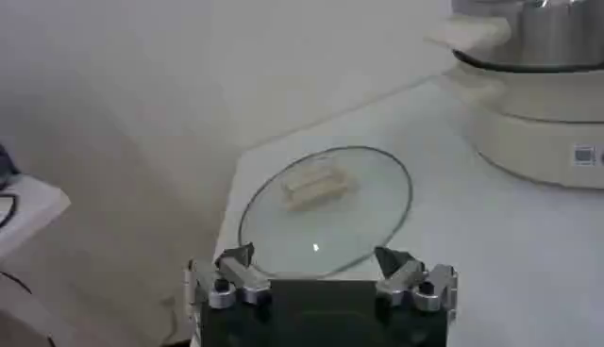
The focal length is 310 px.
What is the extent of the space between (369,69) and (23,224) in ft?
2.04

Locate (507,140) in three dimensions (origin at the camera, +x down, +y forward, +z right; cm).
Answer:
(-3.9, 36.1, 24.2)

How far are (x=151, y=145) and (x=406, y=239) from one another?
2.147 ft

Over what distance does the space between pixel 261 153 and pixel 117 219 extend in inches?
20.65

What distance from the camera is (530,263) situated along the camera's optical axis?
0.991 ft

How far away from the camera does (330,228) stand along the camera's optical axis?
445 mm

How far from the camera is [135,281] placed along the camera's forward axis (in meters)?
1.09

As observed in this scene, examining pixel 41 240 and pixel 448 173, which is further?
pixel 41 240

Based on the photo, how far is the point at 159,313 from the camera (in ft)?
3.94

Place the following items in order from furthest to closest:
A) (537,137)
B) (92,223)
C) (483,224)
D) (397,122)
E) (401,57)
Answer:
1. (92,223)
2. (401,57)
3. (397,122)
4. (483,224)
5. (537,137)

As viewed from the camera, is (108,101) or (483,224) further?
(108,101)

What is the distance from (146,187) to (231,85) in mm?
393

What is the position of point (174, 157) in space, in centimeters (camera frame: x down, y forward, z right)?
(-4.2, 79.6, -32.2)

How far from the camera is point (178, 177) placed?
2.725 ft

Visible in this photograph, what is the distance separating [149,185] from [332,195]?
0.58 metres

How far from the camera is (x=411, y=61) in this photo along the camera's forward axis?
0.65 meters

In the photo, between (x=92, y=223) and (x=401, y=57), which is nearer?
(x=401, y=57)

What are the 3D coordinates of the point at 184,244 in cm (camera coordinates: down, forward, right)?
(22.2, 97.9, -36.4)

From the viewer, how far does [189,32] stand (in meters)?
0.62

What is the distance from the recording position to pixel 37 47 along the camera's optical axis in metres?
0.65

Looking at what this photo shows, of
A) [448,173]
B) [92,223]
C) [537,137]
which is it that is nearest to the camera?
[537,137]

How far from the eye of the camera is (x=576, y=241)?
30.0 cm

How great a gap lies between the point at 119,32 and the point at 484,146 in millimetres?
693
